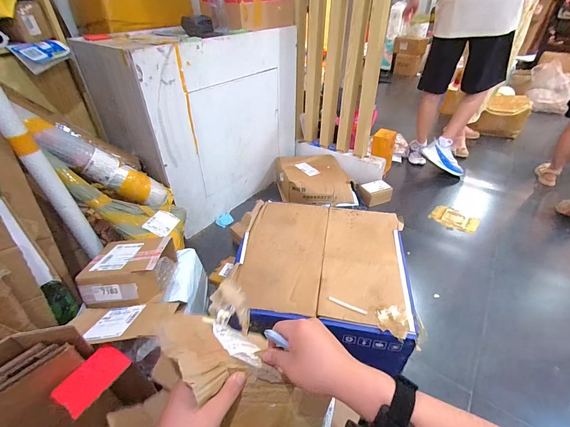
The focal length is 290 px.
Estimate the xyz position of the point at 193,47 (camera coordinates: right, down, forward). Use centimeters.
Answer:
(-32.1, -58.1, 101.2)

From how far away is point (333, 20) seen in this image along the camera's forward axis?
1435 millimetres

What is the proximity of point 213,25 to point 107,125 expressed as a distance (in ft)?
2.232

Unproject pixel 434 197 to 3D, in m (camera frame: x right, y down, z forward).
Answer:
(0.972, -0.105, 1.889)

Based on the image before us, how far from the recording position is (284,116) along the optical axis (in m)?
1.697

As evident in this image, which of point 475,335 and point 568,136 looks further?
point 568,136

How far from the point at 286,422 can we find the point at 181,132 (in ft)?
3.487

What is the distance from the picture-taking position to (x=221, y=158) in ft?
4.717

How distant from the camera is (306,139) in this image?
6.360 feet

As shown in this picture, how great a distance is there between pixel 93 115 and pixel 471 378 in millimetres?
2047

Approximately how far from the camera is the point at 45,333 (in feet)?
1.840

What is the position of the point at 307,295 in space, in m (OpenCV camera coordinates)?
(0.060, 0.222, 0.784)

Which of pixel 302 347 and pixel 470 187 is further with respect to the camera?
pixel 470 187

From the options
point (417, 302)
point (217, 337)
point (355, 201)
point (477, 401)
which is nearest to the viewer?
point (217, 337)

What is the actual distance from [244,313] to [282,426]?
0.209 meters

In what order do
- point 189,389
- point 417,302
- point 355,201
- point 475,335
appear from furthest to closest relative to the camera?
point 355,201 > point 417,302 > point 475,335 > point 189,389

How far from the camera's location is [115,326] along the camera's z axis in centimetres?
63.4

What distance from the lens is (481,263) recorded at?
4.221 feet

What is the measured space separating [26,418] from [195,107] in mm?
1012

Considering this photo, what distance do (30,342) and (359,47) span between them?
63.06 inches

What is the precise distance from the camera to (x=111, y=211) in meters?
0.920

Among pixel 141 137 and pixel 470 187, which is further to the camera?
pixel 470 187

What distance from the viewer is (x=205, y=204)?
151.7 cm
